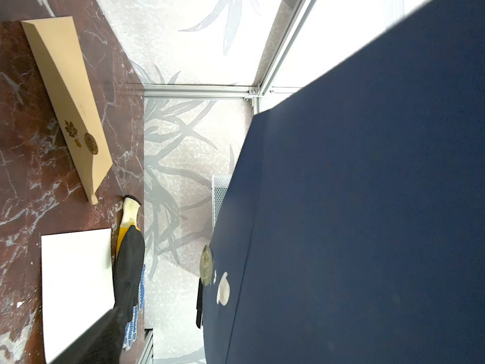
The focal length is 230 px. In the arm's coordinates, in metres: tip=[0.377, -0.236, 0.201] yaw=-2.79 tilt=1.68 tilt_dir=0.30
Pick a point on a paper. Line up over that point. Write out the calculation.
Paper: at (76, 263)
Where the gripper would land: left of the image
Offset right in the image ≈ -0.193 m (as if seen from straight overhead; perspective puts the point's pixel right of the landing spot)
Offset up in the image ≈ 0.151 m
Image right, in the arm's axes = (cos(yaw), sin(yaw)) = (cos(-2.79), sin(-2.79)) = (-0.939, -0.344)
Image up, in the arm's axes = (-sin(yaw), cos(yaw)) = (0.344, -0.939)
Move = offset right * image right + offset up * image up = -0.193 * (-0.939, -0.344) + 0.151 * (0.344, -0.939) = (0.233, -0.075) m
Goal = tip + move = (0.377, -0.236) + (0.233, -0.075) = (0.610, -0.311) m
Distance to move = sqrt(0.233^2 + (-0.075)^2) = 0.245 m
Lined up to begin with (within 0.02 m)? 0.245 >= 0.02, so no
